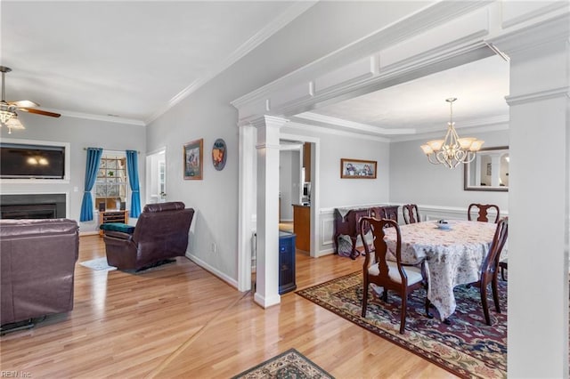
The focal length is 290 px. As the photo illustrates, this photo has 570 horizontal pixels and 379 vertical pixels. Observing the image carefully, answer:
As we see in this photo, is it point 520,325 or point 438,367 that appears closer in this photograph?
point 520,325

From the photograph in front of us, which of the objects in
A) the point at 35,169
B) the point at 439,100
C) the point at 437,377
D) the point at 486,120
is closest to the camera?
the point at 437,377

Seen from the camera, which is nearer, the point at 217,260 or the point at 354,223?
the point at 217,260

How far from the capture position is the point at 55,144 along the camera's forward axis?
20.6 feet

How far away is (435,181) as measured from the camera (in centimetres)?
609

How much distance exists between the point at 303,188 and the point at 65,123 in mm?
5994

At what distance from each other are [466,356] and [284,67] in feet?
9.51

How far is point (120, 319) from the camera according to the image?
9.23 ft

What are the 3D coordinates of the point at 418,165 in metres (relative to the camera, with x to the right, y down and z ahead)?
(2.91, -0.52, 6.30)

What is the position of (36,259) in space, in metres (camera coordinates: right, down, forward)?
(-2.19, 0.62, 2.55)

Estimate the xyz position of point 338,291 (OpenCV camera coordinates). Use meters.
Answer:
(0.66, 1.26, 3.55)

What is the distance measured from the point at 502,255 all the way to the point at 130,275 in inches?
196

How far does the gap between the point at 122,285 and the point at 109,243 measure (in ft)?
2.77

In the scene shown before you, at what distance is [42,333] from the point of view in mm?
2557

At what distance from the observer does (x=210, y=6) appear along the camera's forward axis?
2547 millimetres

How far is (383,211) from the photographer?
5.55 meters

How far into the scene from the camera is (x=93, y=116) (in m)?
6.66

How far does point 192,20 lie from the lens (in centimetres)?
276

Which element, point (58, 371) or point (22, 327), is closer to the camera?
point (58, 371)

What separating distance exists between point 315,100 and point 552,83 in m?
1.50

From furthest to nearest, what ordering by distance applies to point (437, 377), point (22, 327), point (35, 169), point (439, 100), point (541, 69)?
point (35, 169)
point (439, 100)
point (22, 327)
point (437, 377)
point (541, 69)

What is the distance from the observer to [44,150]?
621 centimetres

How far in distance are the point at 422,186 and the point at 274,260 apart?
446cm
